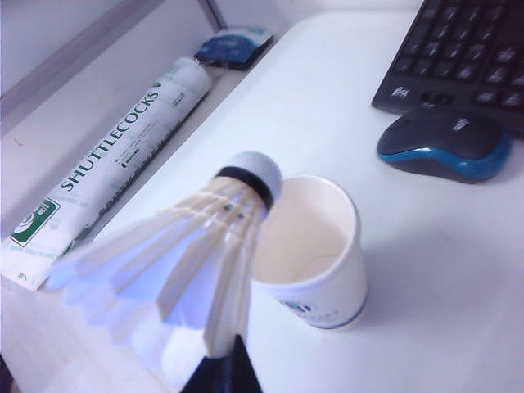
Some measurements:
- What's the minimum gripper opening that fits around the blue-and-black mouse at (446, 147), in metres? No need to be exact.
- around 0.05 metres
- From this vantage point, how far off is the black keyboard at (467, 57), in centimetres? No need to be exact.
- around 31 centimetres
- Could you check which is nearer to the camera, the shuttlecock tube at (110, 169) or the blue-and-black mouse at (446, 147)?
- the blue-and-black mouse
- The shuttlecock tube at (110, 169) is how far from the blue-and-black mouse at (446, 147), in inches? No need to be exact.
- around 16 inches
